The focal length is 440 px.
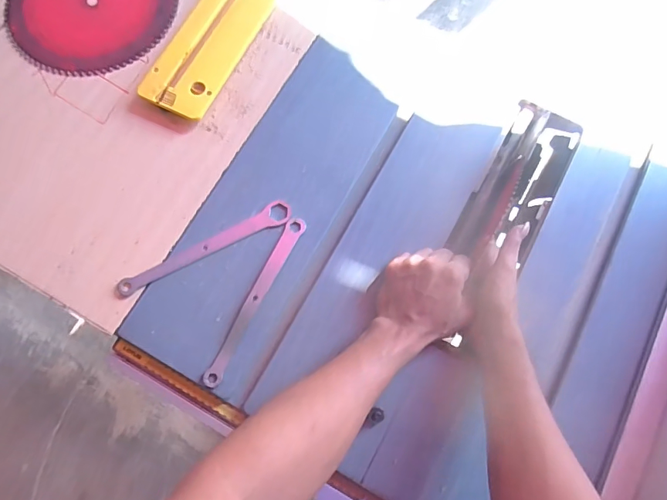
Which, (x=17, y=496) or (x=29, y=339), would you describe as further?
(x=29, y=339)

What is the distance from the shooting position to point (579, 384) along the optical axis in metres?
0.497

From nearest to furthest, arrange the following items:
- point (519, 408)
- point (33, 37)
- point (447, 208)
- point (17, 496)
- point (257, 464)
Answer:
1. point (257, 464)
2. point (519, 408)
3. point (447, 208)
4. point (33, 37)
5. point (17, 496)

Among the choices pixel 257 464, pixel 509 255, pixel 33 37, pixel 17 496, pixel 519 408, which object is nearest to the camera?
pixel 257 464

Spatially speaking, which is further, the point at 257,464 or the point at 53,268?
the point at 53,268

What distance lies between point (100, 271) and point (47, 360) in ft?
3.328

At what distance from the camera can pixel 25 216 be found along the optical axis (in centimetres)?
53.8

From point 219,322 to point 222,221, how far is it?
0.410ft

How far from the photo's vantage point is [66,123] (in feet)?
1.891

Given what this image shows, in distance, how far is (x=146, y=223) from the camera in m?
0.539

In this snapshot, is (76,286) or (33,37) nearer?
(76,286)

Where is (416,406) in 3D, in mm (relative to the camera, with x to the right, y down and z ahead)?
(92, 174, 484)

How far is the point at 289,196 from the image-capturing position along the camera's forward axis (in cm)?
54.7

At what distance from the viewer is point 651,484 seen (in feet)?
1.442

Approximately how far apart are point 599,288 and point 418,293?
0.783 feet

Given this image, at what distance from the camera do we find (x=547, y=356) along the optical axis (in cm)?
49.6

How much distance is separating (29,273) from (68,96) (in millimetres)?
247

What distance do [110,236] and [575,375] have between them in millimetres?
573

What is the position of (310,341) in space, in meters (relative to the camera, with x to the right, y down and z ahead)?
(-0.026, 0.106, 0.506)

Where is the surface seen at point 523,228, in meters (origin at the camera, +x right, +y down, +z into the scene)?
(0.219, -0.024, 0.502)

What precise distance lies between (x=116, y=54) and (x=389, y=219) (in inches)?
17.26

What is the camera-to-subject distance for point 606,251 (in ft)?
1.778

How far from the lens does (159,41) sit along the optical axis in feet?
2.007
